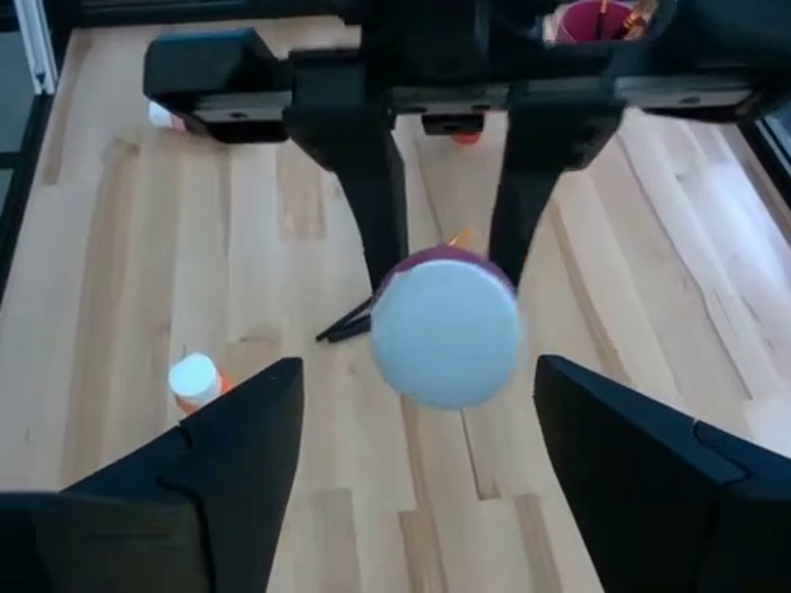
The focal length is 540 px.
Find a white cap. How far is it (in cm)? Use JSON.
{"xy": [447, 323], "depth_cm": 9.6}
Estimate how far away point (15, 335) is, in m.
0.429
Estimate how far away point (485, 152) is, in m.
0.544
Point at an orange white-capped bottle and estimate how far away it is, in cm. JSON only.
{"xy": [198, 381], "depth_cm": 31.2}
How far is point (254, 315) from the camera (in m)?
0.444
